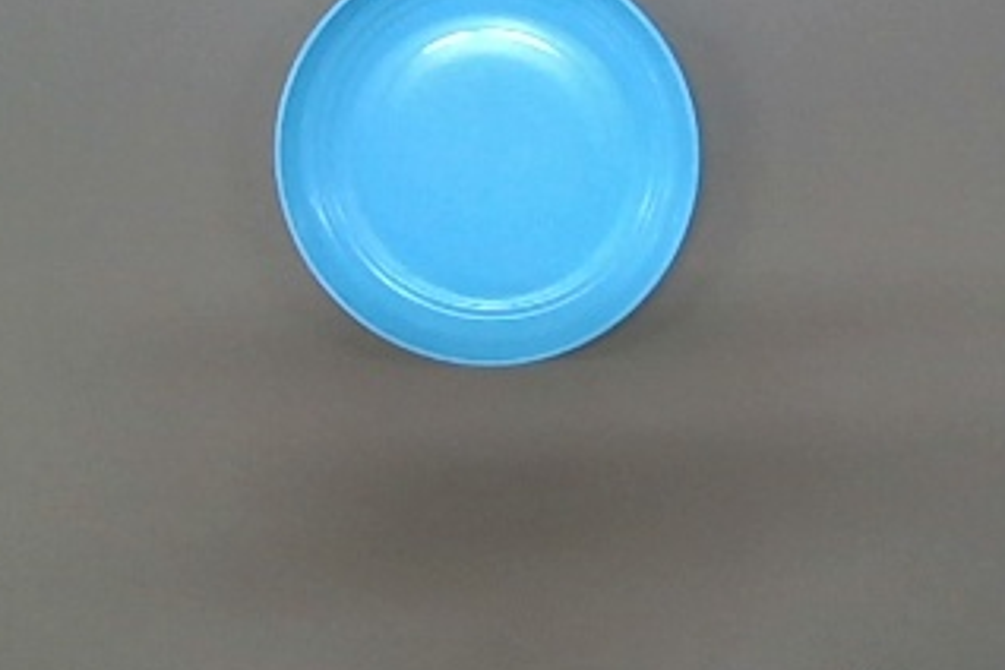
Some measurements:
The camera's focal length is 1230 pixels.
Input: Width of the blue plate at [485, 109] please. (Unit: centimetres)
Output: About 19.6 cm across.
